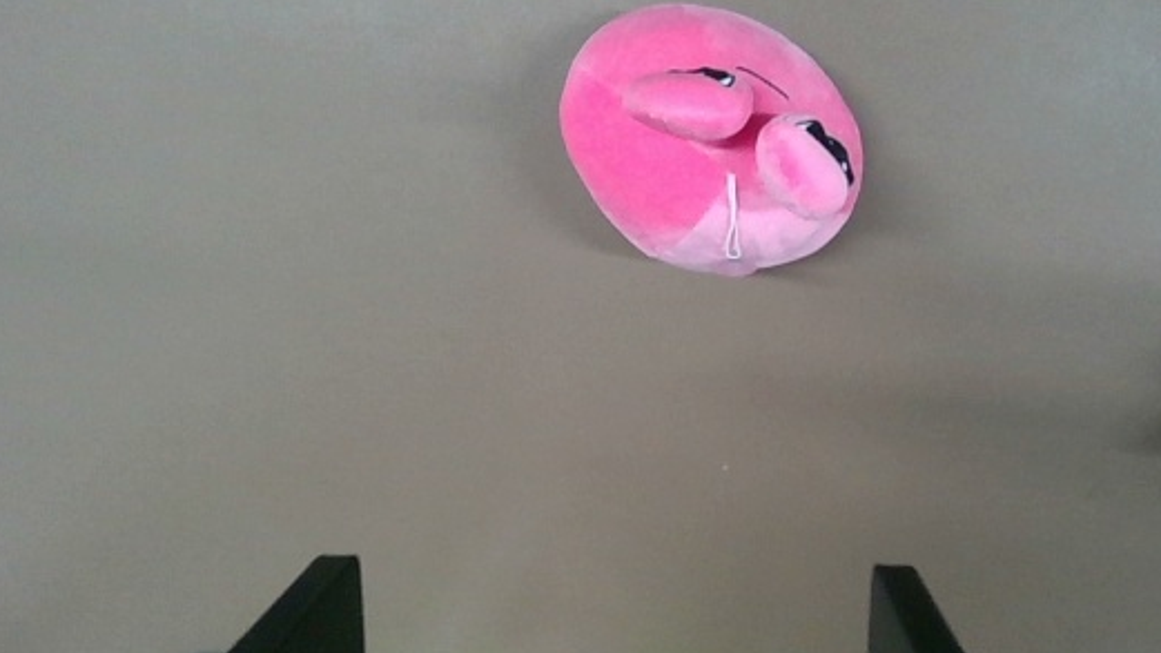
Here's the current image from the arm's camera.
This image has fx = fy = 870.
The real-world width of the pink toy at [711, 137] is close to 15 cm.
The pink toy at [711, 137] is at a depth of 42 cm.
